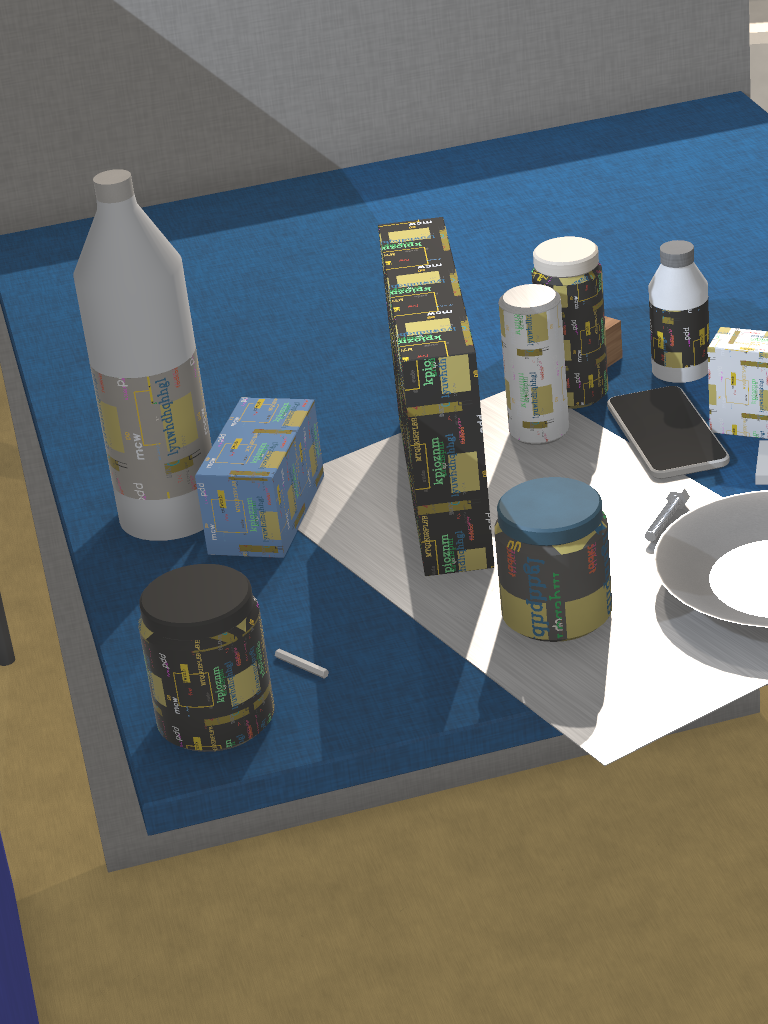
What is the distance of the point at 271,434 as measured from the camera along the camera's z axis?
6.098 feet

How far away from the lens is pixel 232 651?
5.180ft

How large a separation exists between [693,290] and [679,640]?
427mm

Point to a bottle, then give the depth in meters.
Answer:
(679, 315), 1.994 meters

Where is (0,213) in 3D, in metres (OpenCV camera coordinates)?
(-0.423, -0.329, 2.466)

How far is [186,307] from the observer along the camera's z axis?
5.937 feet

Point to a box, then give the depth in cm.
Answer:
(437, 397), 170.9 cm

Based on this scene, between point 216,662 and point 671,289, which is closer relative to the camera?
point 216,662

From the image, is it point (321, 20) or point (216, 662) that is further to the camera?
point (321, 20)

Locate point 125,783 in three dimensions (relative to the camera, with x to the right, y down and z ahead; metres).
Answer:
(-0.333, 0.350, 2.878)

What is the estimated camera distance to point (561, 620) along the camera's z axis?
167.8cm

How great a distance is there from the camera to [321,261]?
7.653 feet

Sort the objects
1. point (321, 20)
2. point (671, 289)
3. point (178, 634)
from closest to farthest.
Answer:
point (178, 634) → point (671, 289) → point (321, 20)

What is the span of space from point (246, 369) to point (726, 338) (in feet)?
1.577

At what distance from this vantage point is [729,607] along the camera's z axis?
170.3 centimetres

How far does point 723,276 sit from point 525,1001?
946 mm

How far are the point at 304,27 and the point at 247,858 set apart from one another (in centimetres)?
110.3

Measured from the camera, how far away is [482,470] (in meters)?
1.745

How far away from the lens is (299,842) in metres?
2.954
